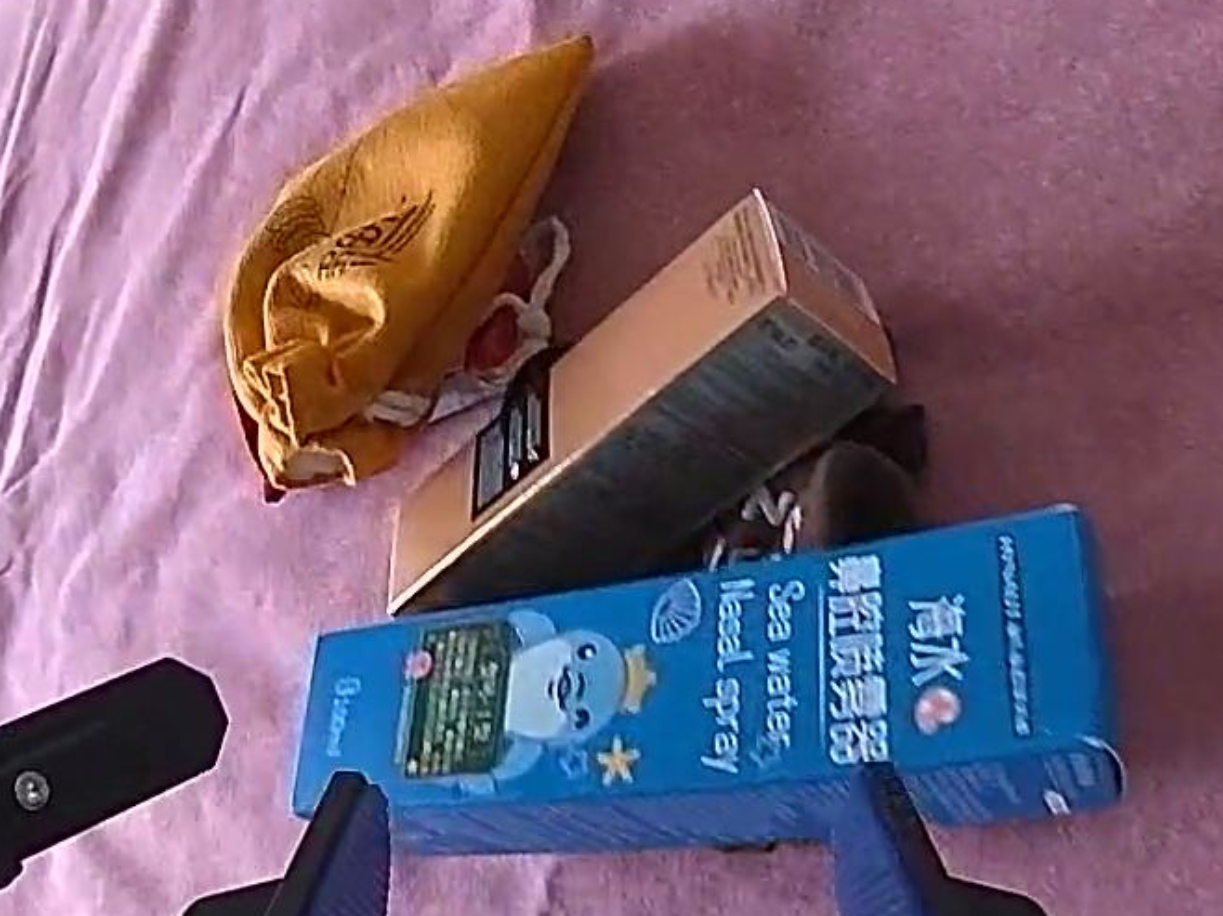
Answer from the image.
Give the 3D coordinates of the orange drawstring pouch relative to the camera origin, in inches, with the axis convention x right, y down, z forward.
-2.2, -2.7, 11.1
